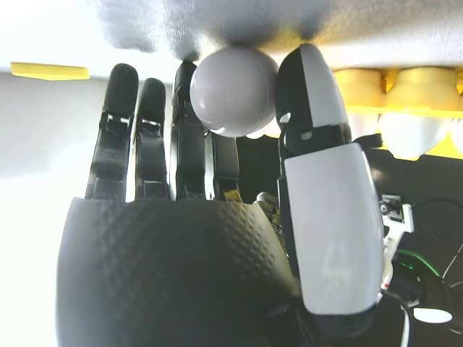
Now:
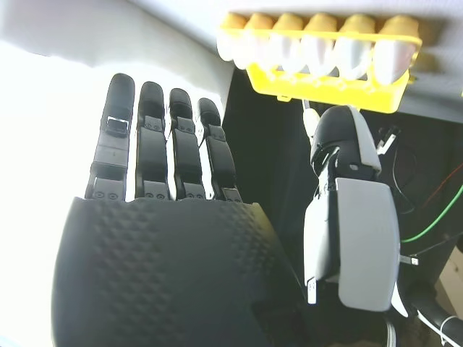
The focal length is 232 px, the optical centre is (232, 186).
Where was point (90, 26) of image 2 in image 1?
[42, 124]
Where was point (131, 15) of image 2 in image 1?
[90, 89]
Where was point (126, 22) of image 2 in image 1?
[87, 100]
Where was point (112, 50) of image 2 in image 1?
[78, 140]
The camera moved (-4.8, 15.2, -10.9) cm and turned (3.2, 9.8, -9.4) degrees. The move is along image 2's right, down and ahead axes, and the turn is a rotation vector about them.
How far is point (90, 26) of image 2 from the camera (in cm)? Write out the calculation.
In image 1: (42, 124)
Lens distortion: too large to triangulate
Estimated depth ≈ 35.8 cm
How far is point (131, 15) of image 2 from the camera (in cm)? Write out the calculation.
In image 1: (90, 89)
Lens distortion: too large to triangulate
Estimated depth ≈ 40.0 cm
